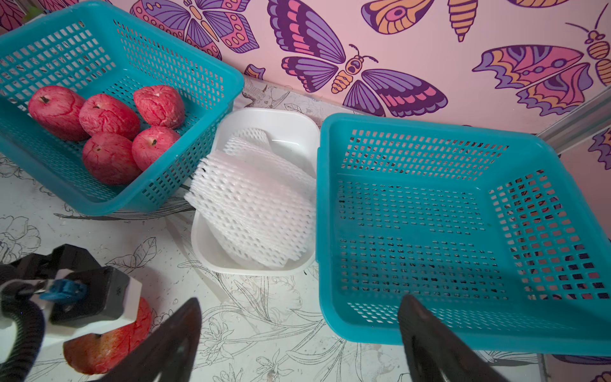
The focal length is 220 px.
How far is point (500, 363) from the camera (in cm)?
28.4
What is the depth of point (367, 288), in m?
0.31
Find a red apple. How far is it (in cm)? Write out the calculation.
Pixel: (54, 106)
Endpoints: (50, 132), (75, 93)
Span in pixels = sqrt((75 - 50)^2 + (132 - 93)^2) = 46 px
Physical span ≈ 6.8 cm
Depth = focal length * physical span / span in pixels = 220 * 6.8 / 46 = 32.5 cm
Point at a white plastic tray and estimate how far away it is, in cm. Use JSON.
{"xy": [293, 133], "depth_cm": 38.5}
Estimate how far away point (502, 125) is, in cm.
42.2
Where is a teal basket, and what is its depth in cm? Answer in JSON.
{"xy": [90, 49], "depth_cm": 40.3}
